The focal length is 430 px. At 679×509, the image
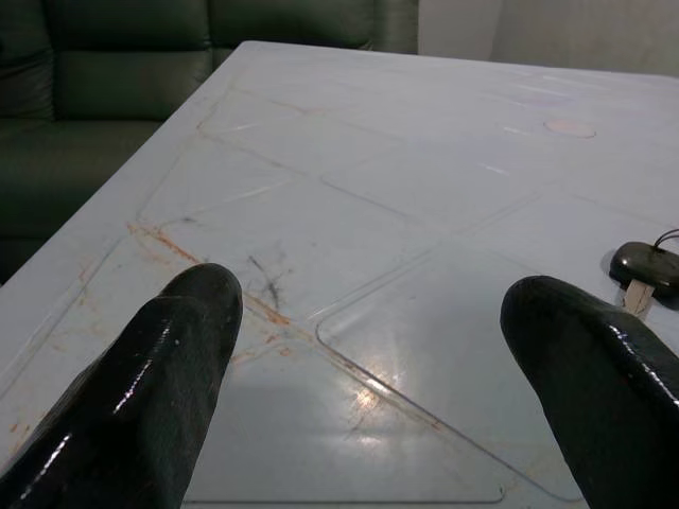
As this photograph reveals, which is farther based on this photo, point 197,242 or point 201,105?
point 201,105

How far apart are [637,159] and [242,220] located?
352 mm

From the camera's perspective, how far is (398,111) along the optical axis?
0.457m

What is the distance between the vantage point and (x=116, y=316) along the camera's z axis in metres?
0.183

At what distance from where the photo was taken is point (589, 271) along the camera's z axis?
0.228 meters

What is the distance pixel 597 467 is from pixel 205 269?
0.084 meters

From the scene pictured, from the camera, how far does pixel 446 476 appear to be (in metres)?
0.134

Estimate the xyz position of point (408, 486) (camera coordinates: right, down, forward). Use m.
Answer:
(0.020, 0.072, 0.131)

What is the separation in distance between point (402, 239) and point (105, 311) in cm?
15.3

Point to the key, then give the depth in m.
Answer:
[644, 265], 0.216 m

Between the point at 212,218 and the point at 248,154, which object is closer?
the point at 212,218

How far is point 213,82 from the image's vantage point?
1.704 ft

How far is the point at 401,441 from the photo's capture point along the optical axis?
0.143 m

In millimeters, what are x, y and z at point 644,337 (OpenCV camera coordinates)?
(48, 14, 69)

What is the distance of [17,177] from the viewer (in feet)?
3.082

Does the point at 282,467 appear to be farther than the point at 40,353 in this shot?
No

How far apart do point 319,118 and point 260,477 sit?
35.5 centimetres

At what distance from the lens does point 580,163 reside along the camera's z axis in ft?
1.190
